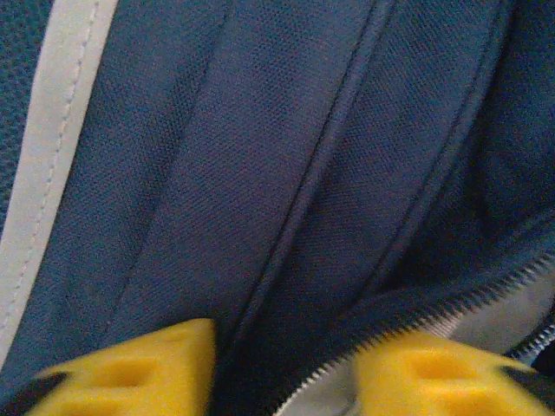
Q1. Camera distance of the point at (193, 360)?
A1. 7.7 cm

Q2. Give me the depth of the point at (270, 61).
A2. 8.2 cm

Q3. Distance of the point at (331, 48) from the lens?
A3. 8.0 cm

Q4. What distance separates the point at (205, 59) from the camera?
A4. 8.4 cm

